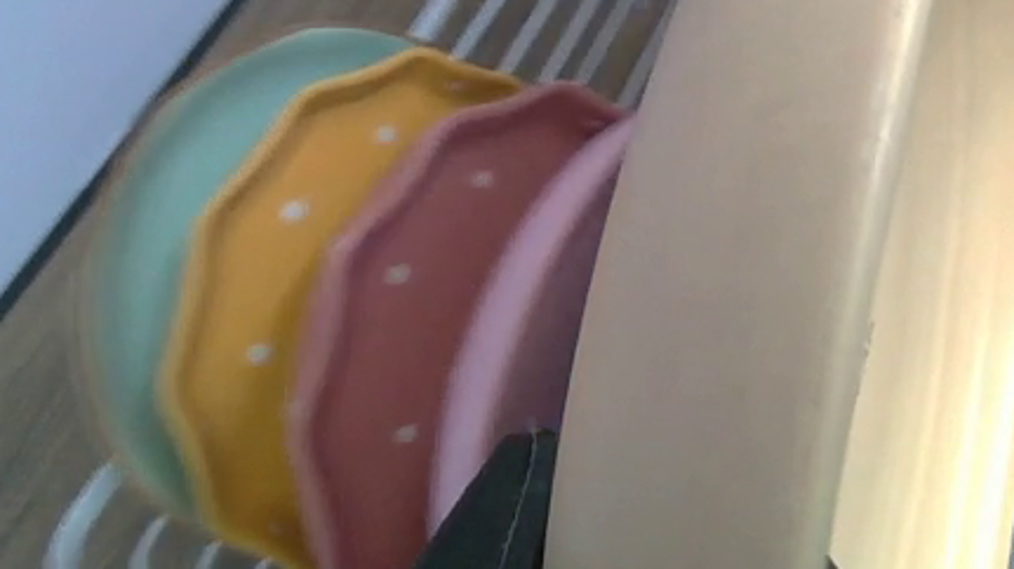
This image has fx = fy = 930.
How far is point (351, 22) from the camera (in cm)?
60.8
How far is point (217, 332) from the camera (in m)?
0.288
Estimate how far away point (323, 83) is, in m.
0.302
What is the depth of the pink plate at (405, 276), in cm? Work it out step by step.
Physical span ≈ 14.5 cm
Edges: (310, 544), (515, 95)
Span in pixels = sqrt((515 - 310)^2 + (544 - 95)^2) = 494 px
Depth = focal length * physical span / span in pixels = 930 * 14.5 / 494 = 27.3 cm
